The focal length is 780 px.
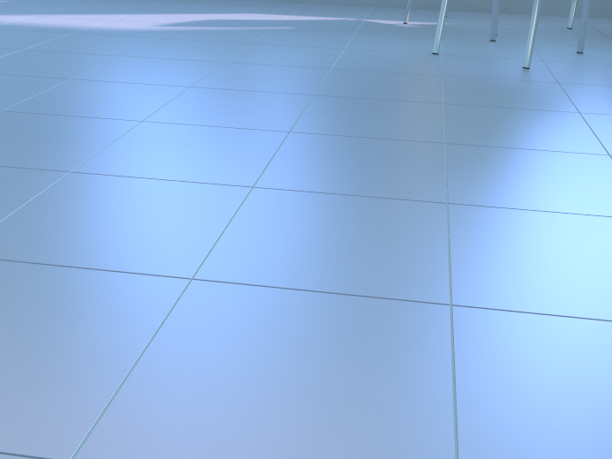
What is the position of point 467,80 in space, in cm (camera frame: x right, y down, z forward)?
(50, -46, 239)

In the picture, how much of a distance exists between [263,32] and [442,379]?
2.52m

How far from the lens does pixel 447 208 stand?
4.49ft

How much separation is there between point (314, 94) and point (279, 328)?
1.29 meters

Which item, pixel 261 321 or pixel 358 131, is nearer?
pixel 261 321

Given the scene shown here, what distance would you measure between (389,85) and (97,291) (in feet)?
4.77

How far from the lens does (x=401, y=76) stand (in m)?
2.42

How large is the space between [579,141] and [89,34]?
1.95m

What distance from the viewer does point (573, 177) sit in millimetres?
1545

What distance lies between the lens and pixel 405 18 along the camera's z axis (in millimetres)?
3515

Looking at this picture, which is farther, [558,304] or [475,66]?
[475,66]

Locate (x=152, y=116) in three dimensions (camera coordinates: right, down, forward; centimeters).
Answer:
(-37, -27, 187)

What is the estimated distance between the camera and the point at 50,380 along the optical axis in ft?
2.77

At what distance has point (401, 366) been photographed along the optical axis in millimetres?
892

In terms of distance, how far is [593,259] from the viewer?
1.19 meters

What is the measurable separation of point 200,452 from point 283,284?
0.36 m

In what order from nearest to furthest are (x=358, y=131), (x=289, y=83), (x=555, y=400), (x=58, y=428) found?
(x=58, y=428) < (x=555, y=400) < (x=358, y=131) < (x=289, y=83)

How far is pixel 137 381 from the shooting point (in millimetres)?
848

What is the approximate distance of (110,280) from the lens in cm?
107

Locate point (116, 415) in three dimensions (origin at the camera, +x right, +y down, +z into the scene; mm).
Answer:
(-191, 187, 792)

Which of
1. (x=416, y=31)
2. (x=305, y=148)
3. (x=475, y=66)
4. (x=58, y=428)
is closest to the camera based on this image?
(x=58, y=428)

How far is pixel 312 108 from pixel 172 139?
0.45m

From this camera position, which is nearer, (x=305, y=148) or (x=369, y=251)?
(x=369, y=251)
